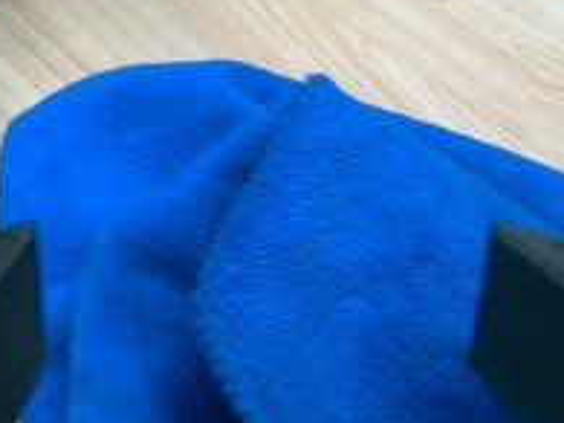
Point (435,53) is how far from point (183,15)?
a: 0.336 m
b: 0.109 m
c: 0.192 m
b
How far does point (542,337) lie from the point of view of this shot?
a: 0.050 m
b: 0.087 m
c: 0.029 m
b
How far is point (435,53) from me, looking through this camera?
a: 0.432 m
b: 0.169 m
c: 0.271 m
c
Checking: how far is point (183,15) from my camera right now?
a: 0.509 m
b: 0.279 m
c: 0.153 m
b
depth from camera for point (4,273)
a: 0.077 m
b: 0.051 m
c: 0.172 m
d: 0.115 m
a
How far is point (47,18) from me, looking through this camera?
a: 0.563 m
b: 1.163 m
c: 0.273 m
c
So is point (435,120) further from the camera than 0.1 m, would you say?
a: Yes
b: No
a
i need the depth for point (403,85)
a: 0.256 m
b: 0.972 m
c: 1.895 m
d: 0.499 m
a
